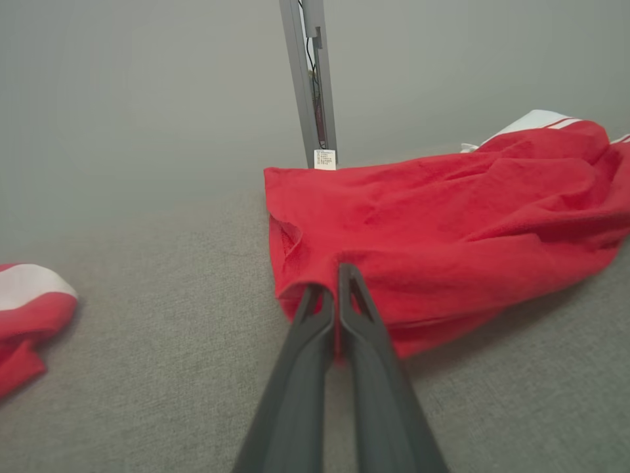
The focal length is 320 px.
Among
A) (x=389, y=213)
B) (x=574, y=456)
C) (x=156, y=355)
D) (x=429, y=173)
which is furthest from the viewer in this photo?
(x=429, y=173)

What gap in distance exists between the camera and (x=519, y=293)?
0.455 feet

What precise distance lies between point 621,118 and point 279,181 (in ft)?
1.638

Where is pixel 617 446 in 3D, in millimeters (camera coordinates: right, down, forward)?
(131, 91, 127)

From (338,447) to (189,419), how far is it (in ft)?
0.250

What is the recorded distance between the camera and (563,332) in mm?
167

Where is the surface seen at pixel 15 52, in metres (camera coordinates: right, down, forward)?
(-0.447, -0.273, 0.486)

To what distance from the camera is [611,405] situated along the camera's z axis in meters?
0.138

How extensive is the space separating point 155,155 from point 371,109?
1.389 feet

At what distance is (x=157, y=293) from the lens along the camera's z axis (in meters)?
0.248

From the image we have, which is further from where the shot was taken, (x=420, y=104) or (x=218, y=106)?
(x=420, y=104)

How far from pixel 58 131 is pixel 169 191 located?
19.6cm

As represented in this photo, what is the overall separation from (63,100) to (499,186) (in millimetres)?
648

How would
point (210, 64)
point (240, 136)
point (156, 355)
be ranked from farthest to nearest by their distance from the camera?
point (240, 136) → point (210, 64) → point (156, 355)

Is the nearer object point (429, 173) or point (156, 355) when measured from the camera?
point (156, 355)

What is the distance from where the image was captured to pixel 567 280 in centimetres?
15.6

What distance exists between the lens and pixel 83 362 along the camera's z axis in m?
0.208

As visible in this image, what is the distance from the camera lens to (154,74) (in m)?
0.542

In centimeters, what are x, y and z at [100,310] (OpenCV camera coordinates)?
(-15.5, 5.4, 24.6)

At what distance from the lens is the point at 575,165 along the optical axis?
198 mm

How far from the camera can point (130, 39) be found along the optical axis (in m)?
0.509

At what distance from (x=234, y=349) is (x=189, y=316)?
0.047 metres

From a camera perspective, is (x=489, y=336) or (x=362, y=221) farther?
(x=362, y=221)
